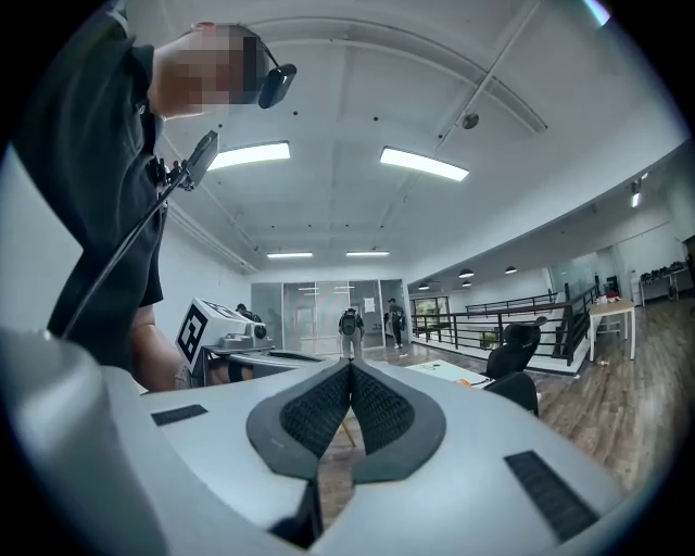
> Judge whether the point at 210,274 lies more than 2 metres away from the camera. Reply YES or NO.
YES
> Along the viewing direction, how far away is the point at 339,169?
260.5 centimetres
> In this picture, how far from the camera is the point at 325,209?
369.0 centimetres
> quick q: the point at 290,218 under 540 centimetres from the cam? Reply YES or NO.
YES
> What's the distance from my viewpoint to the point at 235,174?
229.2 centimetres
